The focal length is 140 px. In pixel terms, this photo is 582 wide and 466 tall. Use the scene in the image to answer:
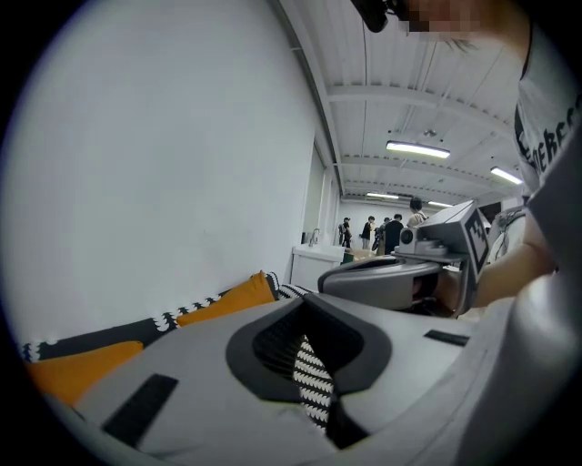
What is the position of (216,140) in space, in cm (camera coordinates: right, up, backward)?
(-38.9, 44.2, -54.4)

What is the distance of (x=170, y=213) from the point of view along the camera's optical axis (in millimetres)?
421

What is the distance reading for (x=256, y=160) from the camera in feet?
2.711

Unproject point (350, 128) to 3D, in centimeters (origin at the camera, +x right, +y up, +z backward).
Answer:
(107.4, 202.5, -224.1)

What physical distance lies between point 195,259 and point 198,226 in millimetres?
155

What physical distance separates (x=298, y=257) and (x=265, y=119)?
125.9 centimetres

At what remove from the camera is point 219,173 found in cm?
60.1

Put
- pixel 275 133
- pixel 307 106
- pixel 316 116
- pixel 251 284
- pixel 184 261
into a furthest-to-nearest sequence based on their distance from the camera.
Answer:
pixel 316 116, pixel 307 106, pixel 275 133, pixel 251 284, pixel 184 261

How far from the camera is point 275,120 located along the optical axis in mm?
908

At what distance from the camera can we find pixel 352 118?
1969 mm

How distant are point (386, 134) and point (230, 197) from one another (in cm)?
304.6

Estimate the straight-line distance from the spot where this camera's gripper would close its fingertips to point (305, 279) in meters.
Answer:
1.367

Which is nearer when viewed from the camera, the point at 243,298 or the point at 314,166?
the point at 243,298

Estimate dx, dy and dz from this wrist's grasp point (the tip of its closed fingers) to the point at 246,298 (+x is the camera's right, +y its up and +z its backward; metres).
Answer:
(-0.243, -0.271, -0.480)

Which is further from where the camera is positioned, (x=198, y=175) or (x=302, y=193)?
(x=302, y=193)

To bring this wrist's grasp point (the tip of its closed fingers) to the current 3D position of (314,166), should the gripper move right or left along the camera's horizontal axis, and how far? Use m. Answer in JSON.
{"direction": "right", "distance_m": 0.345}

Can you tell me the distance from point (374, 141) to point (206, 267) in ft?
11.422

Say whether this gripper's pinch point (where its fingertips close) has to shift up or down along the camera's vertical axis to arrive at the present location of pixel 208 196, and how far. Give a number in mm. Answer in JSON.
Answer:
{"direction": "up", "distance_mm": 216}

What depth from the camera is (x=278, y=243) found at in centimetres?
119.9

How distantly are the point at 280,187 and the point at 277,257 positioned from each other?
615 millimetres

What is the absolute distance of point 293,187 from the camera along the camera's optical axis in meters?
1.350

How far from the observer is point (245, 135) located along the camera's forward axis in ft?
2.282

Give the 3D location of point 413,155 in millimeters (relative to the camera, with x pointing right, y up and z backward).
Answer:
(2655, 1720, -2304)

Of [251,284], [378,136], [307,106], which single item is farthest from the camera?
[378,136]

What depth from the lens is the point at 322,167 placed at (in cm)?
307.4

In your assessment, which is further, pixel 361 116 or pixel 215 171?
pixel 361 116

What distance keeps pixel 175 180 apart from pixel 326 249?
5.041 feet
